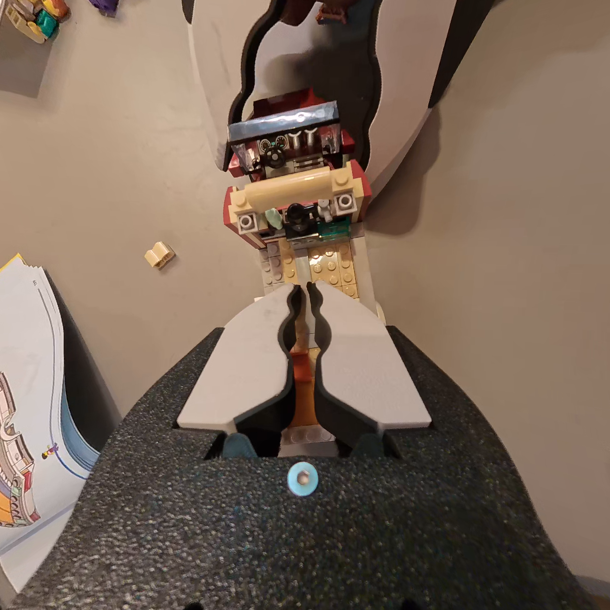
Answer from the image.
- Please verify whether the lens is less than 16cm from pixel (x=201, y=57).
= Yep
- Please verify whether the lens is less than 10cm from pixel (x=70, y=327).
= Nope
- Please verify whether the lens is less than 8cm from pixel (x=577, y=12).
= Nope
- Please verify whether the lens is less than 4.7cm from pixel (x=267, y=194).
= Nope
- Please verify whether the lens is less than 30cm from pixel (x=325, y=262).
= Yep
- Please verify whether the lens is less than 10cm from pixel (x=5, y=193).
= Nope
